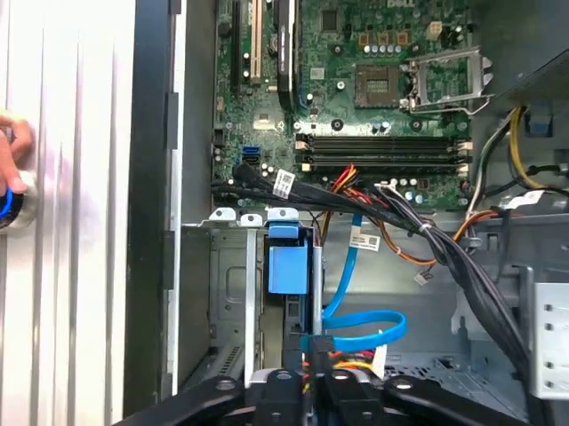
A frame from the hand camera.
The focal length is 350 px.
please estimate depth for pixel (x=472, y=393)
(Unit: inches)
Roughly 11 inches.
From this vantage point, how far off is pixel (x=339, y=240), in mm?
Looks like 347 millimeters.
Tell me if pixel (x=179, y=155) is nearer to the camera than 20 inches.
Yes
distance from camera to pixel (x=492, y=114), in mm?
Looks like 337 millimeters.
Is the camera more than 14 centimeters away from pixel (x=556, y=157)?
Yes
